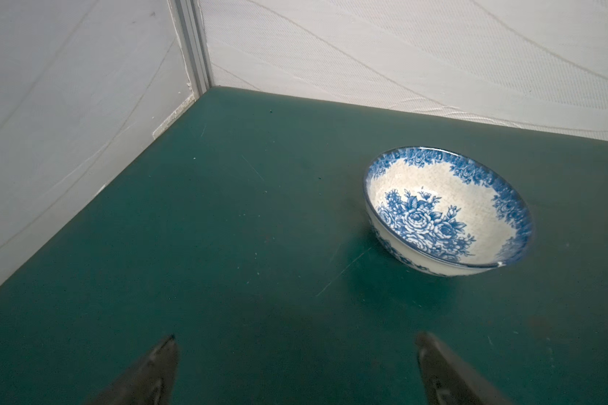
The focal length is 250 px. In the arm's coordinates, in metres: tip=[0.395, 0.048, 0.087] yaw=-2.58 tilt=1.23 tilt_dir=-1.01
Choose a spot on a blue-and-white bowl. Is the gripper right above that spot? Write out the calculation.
Blue-and-white bowl: pixel (450, 217)
Where the gripper would land: (292, 393)
Gap right in the image ~ 0.146 m
Gap up in the image ~ 0.121 m
Image right, in the arm's axes = (cos(yaw), sin(yaw)) = (cos(-2.58), sin(-2.58)) = (-0.846, -0.533)
Image up, in the arm's axes = (-sin(yaw), cos(yaw)) = (0.533, -0.846)
Move = gap right * image right + gap up * image up = 0.146 * (-0.846, -0.533) + 0.121 * (0.533, -0.846) = (-0.059, -0.180) m
Goal = tip + move = (0.395, 0.048) + (-0.059, -0.180) = (0.336, -0.132) m
Length of the move = sqrt((-0.059)**2 + (-0.180)**2) = 0.189 m
Lined up (within 0.02 m)? 0.189 >= 0.02, so no
